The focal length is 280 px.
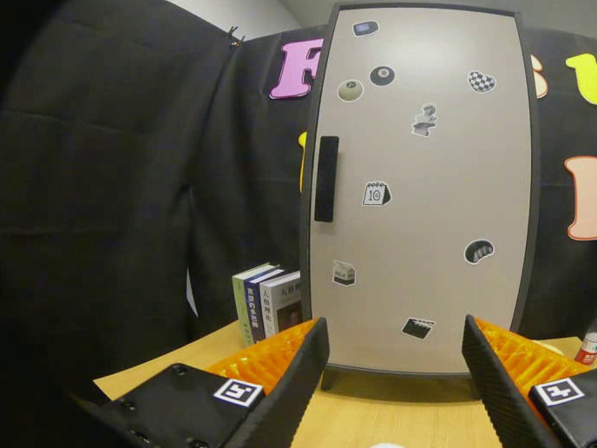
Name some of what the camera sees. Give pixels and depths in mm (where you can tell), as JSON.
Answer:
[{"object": "counter", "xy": [396, 423]}, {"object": "cabinet", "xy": [419, 189], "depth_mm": 370}]

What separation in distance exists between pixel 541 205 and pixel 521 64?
1.711 ft

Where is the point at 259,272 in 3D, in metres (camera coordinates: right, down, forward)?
(-0.096, 0.127, 0.664)

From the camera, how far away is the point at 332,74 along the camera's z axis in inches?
16.00

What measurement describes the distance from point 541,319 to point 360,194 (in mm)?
765

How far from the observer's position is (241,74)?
101.2 centimetres

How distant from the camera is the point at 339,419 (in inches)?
15.75

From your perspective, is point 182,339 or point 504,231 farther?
point 182,339

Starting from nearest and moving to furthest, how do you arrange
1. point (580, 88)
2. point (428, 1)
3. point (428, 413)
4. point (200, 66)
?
point (428, 1), point (428, 413), point (580, 88), point (200, 66)

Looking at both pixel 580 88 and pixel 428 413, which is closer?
pixel 428 413

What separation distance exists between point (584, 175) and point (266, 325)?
975mm

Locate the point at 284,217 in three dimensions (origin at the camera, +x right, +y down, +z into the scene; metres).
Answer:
(-0.049, -0.024, 0.939)

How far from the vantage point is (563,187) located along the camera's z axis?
0.538m

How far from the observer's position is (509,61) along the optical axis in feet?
0.938

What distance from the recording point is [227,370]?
9.8cm

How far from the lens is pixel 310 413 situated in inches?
16.58

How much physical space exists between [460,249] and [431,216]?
0.228 ft

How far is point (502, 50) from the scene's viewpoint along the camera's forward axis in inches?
11.30
